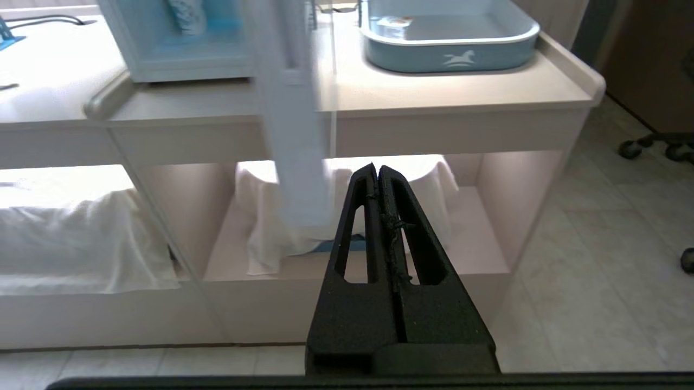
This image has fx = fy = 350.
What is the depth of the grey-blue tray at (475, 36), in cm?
65.6
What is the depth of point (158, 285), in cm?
94.0
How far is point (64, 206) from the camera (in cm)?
91.7
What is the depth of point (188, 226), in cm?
88.2
